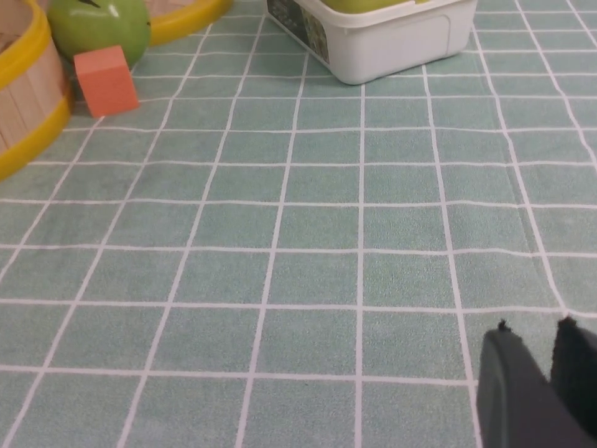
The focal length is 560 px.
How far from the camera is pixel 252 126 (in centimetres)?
40.7

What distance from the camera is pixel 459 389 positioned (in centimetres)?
23.8

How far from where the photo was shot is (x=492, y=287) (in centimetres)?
27.8

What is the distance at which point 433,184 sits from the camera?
0.342m

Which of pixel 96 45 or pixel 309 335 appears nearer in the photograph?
pixel 309 335

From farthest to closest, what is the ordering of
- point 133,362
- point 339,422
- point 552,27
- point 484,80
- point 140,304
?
point 552,27, point 484,80, point 140,304, point 133,362, point 339,422

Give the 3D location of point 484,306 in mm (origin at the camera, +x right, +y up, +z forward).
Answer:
(90, -40, 269)

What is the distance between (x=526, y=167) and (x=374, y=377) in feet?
0.589

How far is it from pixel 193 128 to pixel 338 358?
8.80 inches

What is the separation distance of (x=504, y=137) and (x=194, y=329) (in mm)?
238

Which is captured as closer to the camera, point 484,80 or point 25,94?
point 25,94

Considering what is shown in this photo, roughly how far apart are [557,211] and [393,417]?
0.161 meters

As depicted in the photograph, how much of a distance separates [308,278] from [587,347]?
20.0cm

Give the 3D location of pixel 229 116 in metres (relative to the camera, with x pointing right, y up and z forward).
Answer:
(-0.051, 0.080, 0.420)

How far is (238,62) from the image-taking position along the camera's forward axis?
0.483 m

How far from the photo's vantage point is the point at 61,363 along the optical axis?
0.264 m

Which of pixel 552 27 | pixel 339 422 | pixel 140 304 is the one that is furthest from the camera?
pixel 552 27

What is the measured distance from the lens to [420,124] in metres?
0.392

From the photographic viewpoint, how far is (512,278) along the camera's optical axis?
0.923 ft

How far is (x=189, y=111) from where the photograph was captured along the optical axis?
429 millimetres

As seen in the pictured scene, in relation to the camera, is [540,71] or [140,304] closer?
[140,304]

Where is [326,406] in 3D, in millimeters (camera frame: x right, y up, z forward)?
(12, -77, 237)

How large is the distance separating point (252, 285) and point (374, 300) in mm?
63
